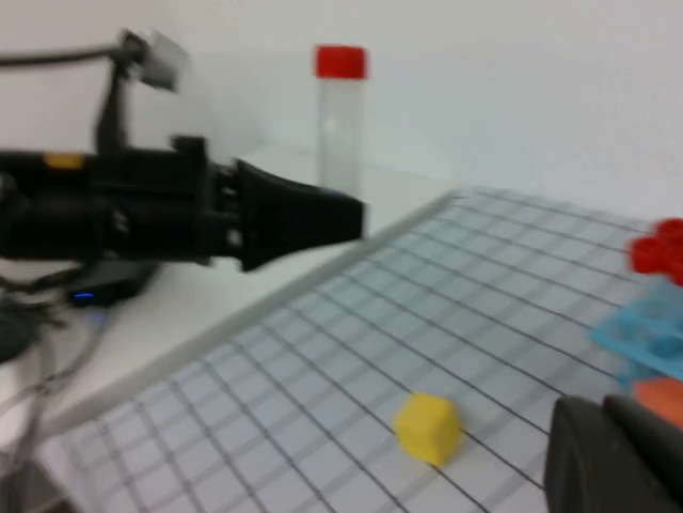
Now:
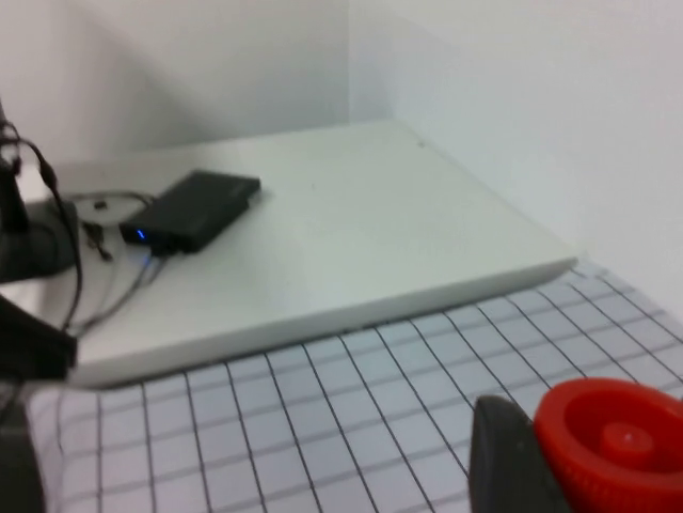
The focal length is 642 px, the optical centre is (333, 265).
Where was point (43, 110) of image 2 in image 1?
out of view
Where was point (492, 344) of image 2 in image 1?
[410, 264]
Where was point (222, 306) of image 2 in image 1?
[179, 322]
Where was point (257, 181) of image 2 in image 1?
hidden
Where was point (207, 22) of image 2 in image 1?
[80, 113]
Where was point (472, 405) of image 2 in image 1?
[408, 309]
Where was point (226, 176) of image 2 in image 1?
hidden
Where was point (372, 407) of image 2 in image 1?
[331, 340]
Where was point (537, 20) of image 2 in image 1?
[355, 10]
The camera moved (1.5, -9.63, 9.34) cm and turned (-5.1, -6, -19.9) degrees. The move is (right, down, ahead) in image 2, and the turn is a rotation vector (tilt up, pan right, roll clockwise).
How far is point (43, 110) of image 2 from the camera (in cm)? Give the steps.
Same point in image 1: out of view, so can't triangulate
Estimated depth ≈ 118.1 cm
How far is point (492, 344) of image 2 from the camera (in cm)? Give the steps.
Same point in image 1: (410, 264)
Lens distortion: small
Corrected for the turn = (410, 264) rotated by (5.1, 6, 19.9) degrees = (484, 246)
Shift in y = 246 − 344 = -98 px
Pixels from centre = 246 − 265 = -19 px
Depth = (focal length × move down − pixels from centre × move ahead) / shift = (642 × (-9.63) − (-19) × 9.34) / (-98) = (-6182.46 − (-177.46)) / (-98) = -6005 / (-98) = 61.3 cm
